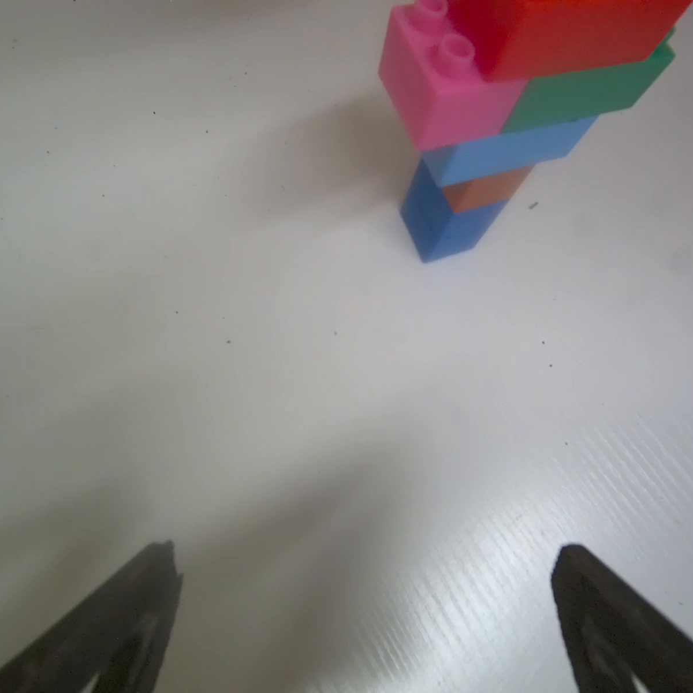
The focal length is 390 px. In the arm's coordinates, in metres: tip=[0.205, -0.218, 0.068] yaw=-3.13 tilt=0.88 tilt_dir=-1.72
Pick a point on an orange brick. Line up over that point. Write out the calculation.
Orange brick: pixel (485, 191)
Going straight down, the gripper lands at: (337, 547)
Error right in the picture ≈ 0.050 m
Error up in the picture ≈ 0.125 m
Picture right, in the arm's axes = (cos(yaw), sin(yaw)) = (cos(-3.13), sin(-3.13)) = (-1.000, -0.012)
Picture up, in the arm's axes = (-sin(yaw), cos(yaw)) = (0.012, -1.000)
Move = error right * picture right + error up * picture up = 0.050 * (-1.000, -0.012) + 0.125 * (0.012, -1.000) = (-0.049, -0.126) m
Goal = tip + move = (0.205, -0.218) + (-0.049, -0.126) = (0.156, -0.344) m
Distance to move = sqrt((-0.049)^2 + (-0.126)^2) = 0.135 m
Lined up to begin with (within 0.02 m)? 0.135 >= 0.02, so no
